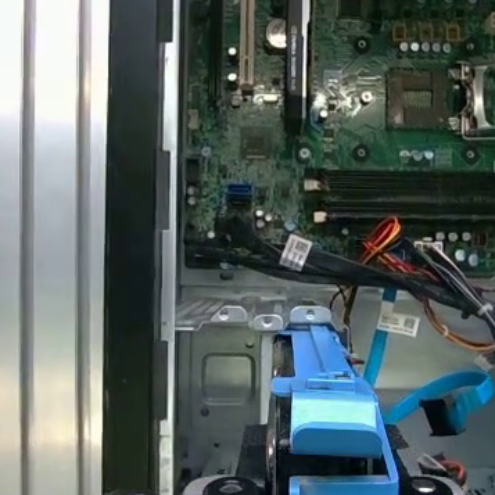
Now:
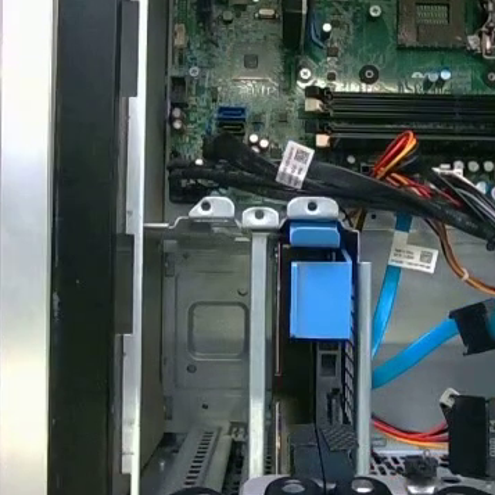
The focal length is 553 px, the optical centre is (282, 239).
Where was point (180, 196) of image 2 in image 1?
[195, 262]
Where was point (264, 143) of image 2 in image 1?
[268, 217]
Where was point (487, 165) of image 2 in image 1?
[465, 235]
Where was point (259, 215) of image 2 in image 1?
[267, 320]
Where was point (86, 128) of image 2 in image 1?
[129, 259]
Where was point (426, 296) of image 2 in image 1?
[410, 348]
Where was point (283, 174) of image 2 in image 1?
[285, 259]
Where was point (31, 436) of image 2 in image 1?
[62, 471]
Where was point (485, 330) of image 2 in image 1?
[445, 421]
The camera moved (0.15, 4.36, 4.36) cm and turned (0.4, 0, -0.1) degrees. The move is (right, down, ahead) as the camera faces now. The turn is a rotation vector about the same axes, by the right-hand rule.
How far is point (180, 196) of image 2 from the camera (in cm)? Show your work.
Match in image 1: (195, 262)
Lens distortion: small
Without the rotation = (195, 262) rotated by (-0.4, 0, 0.1) degrees = (195, 266)
Parallax in y = 266 - 196 = 70 px
Pixels from centre = 266 - 239 = 27 px
Depth = (focal length * move down - pixels from centre * move ahead) / parallax = (553 * 4.36 - 27 * 4.36) / 70 = (2411.08 - 117.72) / 70 = 2293.36 / 70 = 32.8 cm
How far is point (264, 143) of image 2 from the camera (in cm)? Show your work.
Match in image 1: (268, 217)
Lens distortion: small
Without the rotation = (268, 217) rotated by (-0.4, 0, 0.1) degrees = (268, 221)
Parallax in y = 221 - 143 = 78 px
Pixels from centre = 221 - 239 = -18 px
Depth = (focal length * move down - pixels from centre * move ahead) / parallax = (553 * 4.36 - (-18) * 4.36) / 78 = (2411.08 - (-78.48)) / 78 = 2489.56 / 78 = 31.9 cm
